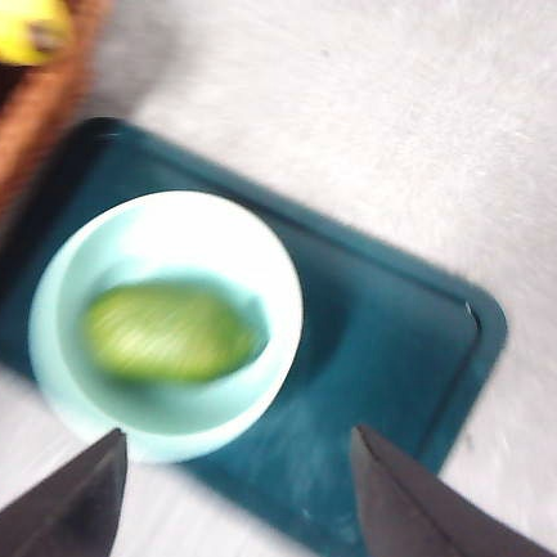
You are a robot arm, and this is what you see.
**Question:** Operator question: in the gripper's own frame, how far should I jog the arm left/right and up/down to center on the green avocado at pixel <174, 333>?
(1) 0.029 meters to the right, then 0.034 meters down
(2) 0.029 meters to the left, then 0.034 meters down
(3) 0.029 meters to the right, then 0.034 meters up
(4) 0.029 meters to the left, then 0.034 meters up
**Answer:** 2

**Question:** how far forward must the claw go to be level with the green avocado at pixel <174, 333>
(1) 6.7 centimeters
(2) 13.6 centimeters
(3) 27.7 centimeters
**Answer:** 2

